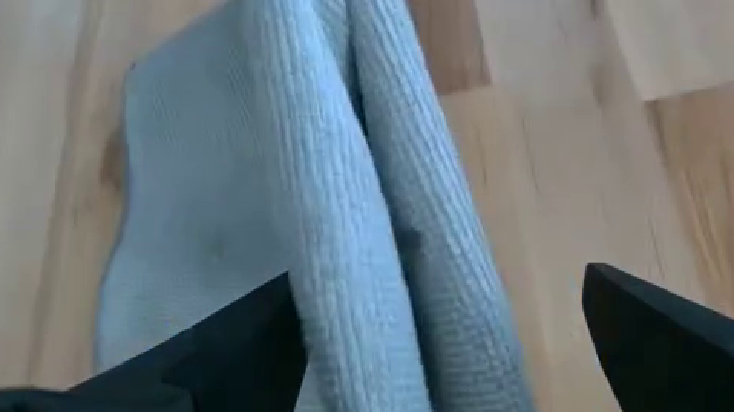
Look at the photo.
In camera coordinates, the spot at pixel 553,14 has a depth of 169 mm.
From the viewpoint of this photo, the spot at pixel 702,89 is 144 mm away.
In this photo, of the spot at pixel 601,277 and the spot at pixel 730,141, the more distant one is the spot at pixel 730,141.
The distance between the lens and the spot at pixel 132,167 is 204 mm.
